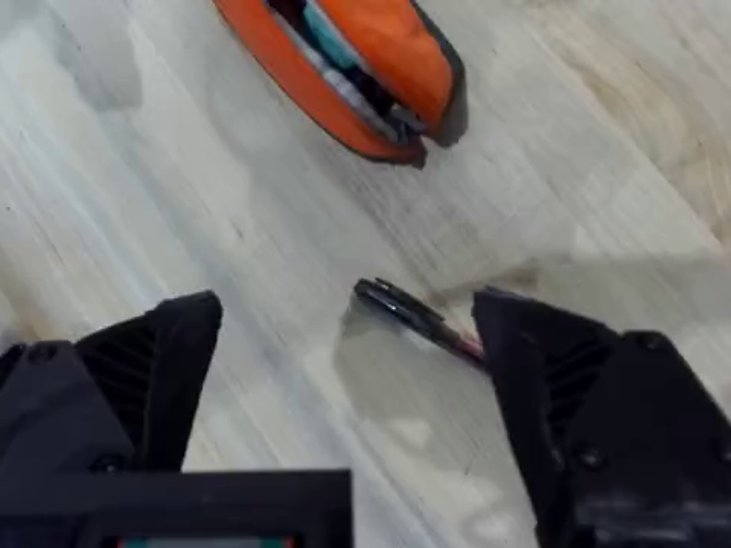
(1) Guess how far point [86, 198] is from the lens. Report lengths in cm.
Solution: around 39.2 cm
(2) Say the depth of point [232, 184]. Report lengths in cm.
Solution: around 36.0 cm
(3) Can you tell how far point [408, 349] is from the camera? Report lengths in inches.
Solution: around 13.2 in
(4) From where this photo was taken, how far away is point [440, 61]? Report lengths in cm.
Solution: around 28.4 cm
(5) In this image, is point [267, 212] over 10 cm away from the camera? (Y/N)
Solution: Y
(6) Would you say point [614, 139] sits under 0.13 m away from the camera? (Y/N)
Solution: N
